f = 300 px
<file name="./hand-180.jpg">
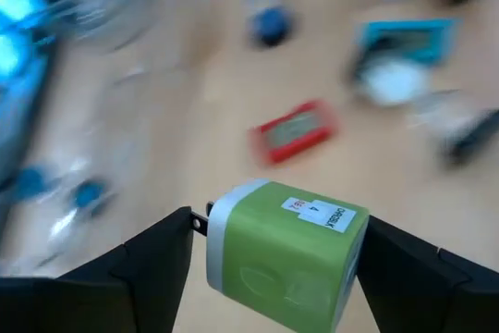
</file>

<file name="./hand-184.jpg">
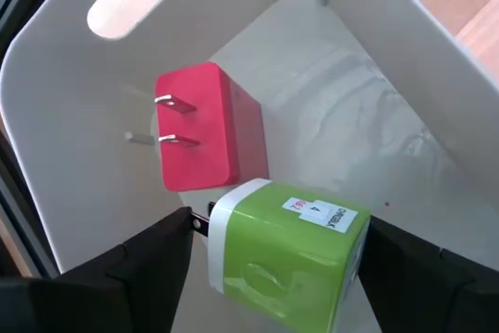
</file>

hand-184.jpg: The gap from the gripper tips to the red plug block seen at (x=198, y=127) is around 0.044 metres.
